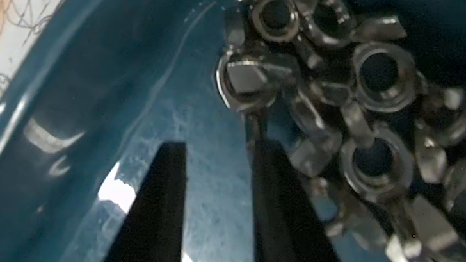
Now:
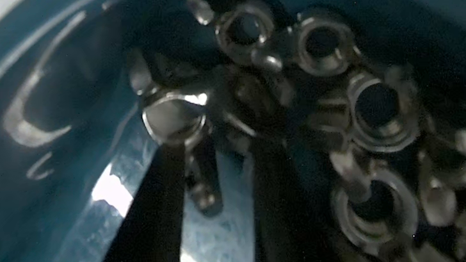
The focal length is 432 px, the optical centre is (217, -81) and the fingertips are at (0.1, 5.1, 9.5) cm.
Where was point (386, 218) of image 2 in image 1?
[385, 173]
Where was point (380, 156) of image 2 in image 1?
[382, 117]
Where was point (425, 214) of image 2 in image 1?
[419, 170]
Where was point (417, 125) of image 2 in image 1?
[413, 88]
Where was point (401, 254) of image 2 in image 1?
[397, 202]
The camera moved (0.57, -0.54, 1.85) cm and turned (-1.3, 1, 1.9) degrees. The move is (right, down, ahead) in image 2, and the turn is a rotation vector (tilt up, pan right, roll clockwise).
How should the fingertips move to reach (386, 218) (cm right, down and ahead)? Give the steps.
Match in image 1: (385, 173)
Lens distortion: small
Corrected for the turn = (385, 173) rotated by (1.3, -1, -1.9) degrees = (382, 153)
Parallax in y = 153 − 218 = -65 px
Pixels from centre = 153 − (-81) = 234 px
Depth = (focal length × move down − pixels from centre × move ahead) / parallax = (432 × (-0.54) − 234 × 1.85) / (-65) = (-233.28 − 432.9) / (-65) = -666.18 / (-65) = 10.2 cm
Right of the camera ≈ 4.0 cm
Down from the camera ≈ 6.6 cm
Offset = (right, down, depth) − fingertips = (4.0, 6.6, 10.2) − (0.1, 5.1, 9.5) = (3.9, 1.5, 0.7) cm
Between the fingers? maybe
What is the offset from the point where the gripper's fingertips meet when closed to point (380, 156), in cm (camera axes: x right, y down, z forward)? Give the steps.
Match in image 1: (382, 117)
Lens distortion: small
Corrected for the turn = (382, 117) rotated by (1.3, -1, -1.9) degrees = (378, 99)
Parallax in y = 99 − 156 = -57 px
Pixels from centre = 99 − (-81) = 180 px
Depth = (focal length × move down − pixels from centre × move ahead) / parallax = (432 × (-0.54) − 180 × 1.85) / (-57) = (-233.28 − 333) / (-57) = -566.28 / (-57) = 9.9 cm
Right of the camera ≈ 3.8 cm
Down from the camera ≈ 5.1 cm
Offset = (right, down, depth) − fingertips = (3.8, 5.1, 9.9) − (0.1, 5.1, 9.5) = (3.7, 0.0, 0.4) cm
Between the fingers? maybe
